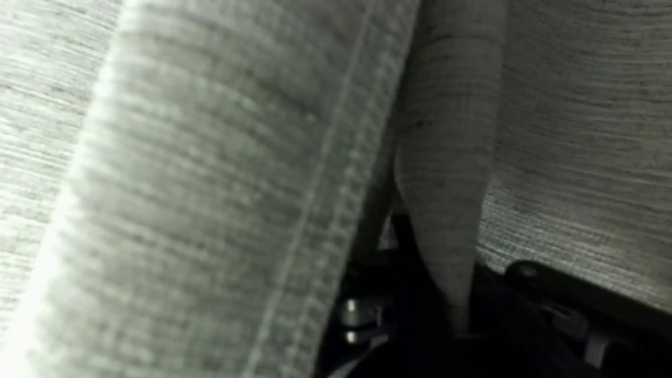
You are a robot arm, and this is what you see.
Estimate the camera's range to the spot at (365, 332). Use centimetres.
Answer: 12.4
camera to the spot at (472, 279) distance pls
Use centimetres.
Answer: 10.9
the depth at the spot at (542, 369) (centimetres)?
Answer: 7.5
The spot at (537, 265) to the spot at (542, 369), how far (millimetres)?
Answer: 51
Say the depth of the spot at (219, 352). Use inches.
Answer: 3.1
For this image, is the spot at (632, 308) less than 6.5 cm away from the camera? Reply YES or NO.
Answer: NO.
